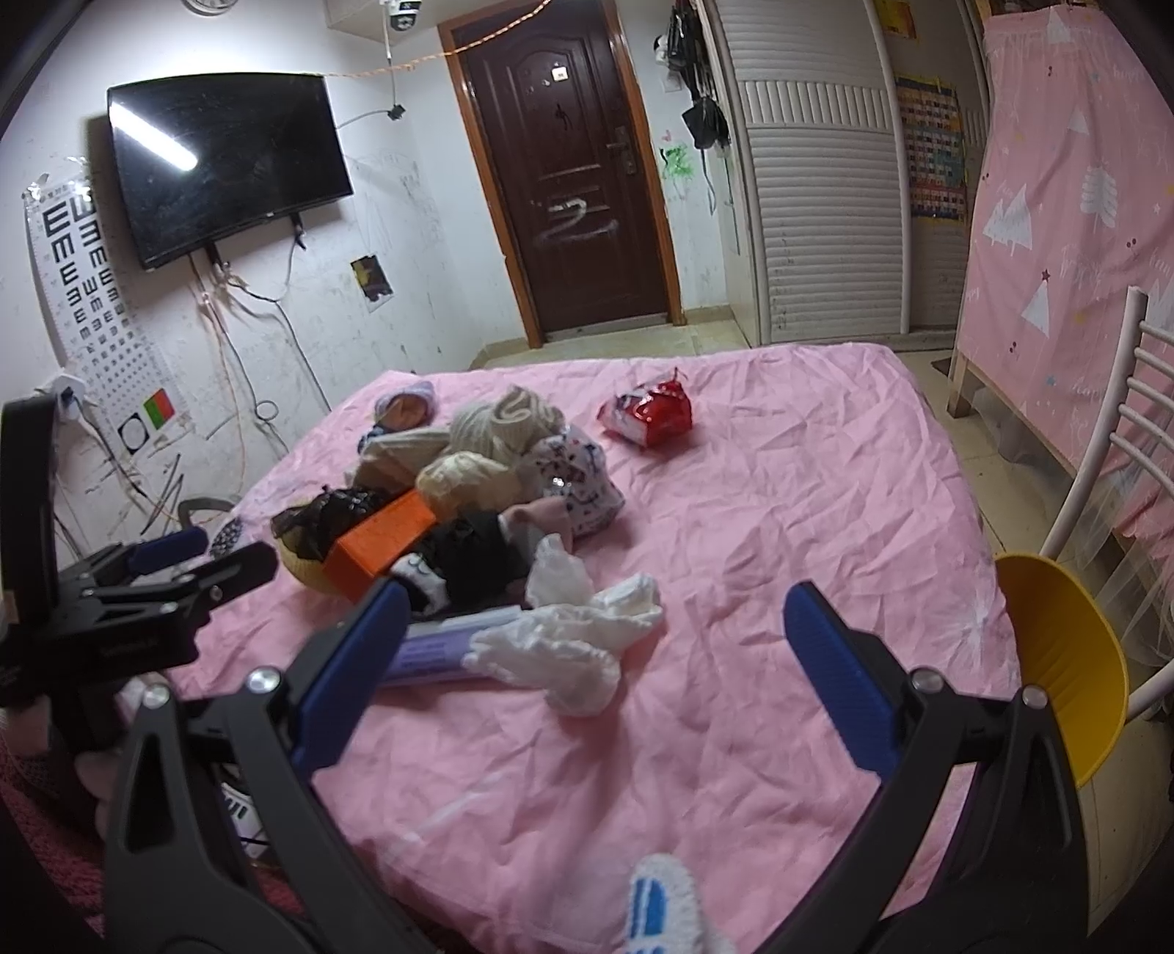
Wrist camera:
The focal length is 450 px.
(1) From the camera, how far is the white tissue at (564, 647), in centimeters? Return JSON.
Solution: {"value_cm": 13.3}
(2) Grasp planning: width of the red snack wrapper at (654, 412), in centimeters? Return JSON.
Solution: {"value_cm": 5.4}
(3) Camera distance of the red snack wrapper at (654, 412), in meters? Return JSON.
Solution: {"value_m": 0.272}
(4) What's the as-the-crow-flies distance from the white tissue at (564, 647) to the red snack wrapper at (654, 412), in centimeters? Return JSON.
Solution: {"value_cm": 17.1}
